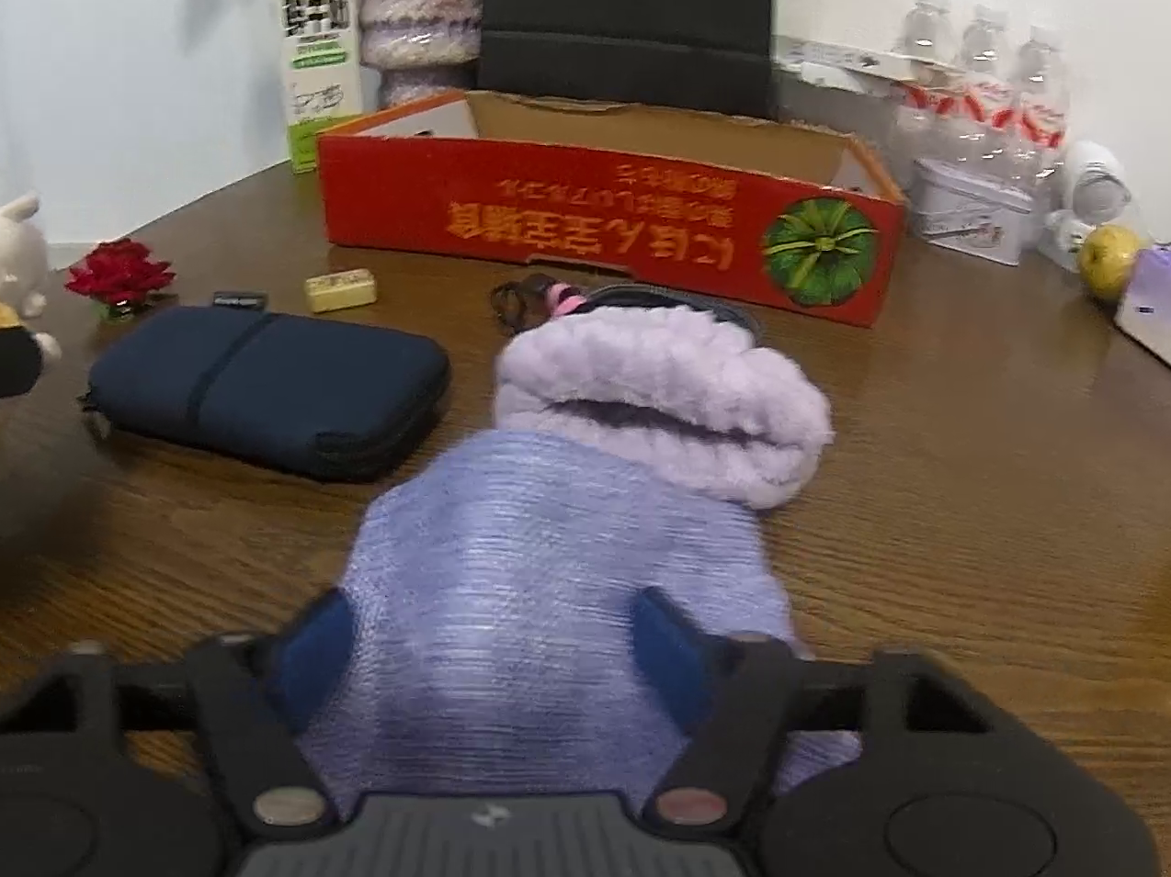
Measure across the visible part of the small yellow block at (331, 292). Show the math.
Real size ≈ 3.5 cm
Edge pixels: (305, 298), (376, 284)
Apparent size = √((376 − 305)² + (298 − 284)²) = 72 px
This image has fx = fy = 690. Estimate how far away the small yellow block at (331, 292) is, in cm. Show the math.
Depth = focal length × real size ÷ apparent size = 690 × 3.5 ÷ 72 = 33.5 cm
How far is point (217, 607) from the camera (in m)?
0.171
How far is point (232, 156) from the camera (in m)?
0.786
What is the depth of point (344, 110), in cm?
56.3
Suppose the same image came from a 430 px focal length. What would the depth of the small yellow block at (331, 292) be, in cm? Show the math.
Depth = focal length × real size ÷ apparent size = 430 × 3.5 ÷ 72 = 20.9 cm
